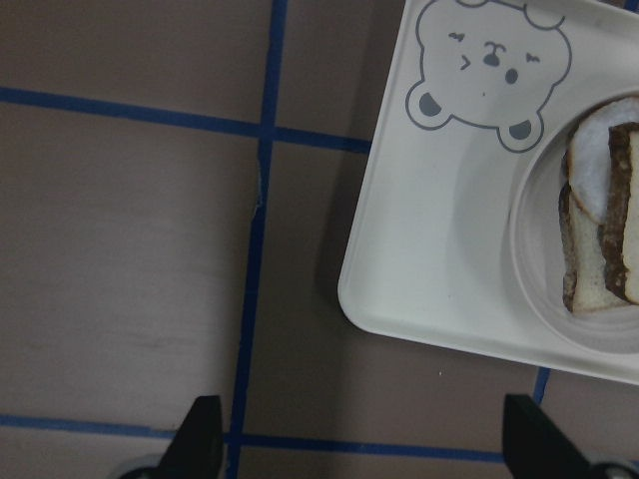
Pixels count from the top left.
[INFO] the plate @ 606,331 approach depth from fingertips: 21.4 cm
[INFO] the bread @ 620,239 approach depth from fingertips: 15.5 cm
[INFO] side offset from the fingertips to the plate @ 606,331: 21.7 cm to the right
